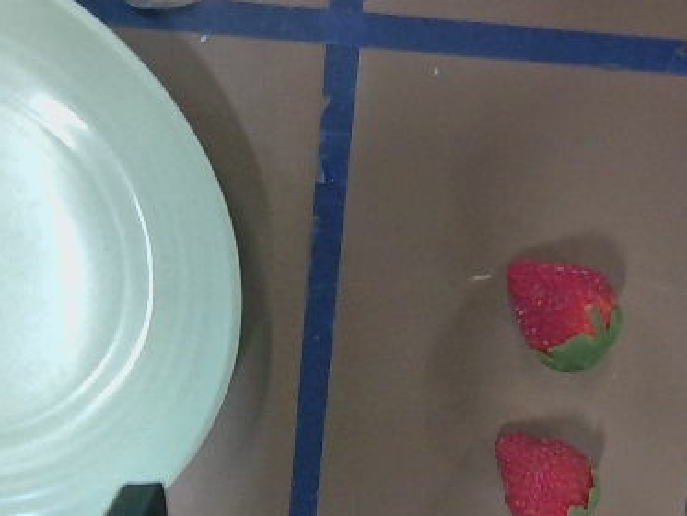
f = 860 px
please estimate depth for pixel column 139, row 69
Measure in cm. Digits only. 22.7
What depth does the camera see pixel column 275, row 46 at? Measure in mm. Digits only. 250
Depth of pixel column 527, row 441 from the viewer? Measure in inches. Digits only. 11.4
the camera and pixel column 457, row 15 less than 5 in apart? nope
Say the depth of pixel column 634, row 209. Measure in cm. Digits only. 26.8
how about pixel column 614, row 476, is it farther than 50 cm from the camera nope
